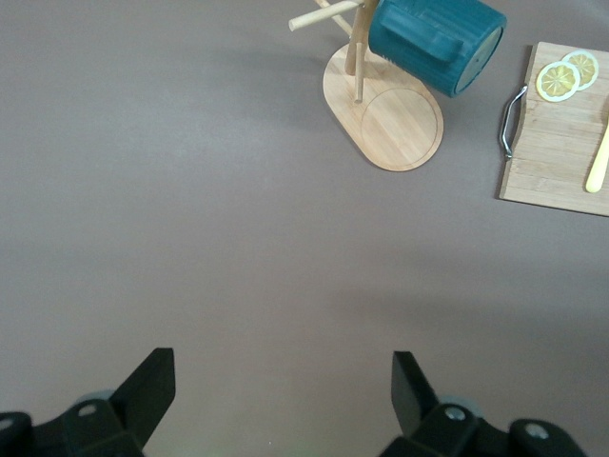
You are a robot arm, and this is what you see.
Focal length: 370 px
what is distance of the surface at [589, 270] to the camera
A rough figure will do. about 60 cm
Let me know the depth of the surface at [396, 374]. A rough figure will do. about 15 cm
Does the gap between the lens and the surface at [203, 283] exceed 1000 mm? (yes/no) no
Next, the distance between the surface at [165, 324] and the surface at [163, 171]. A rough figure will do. about 26 cm
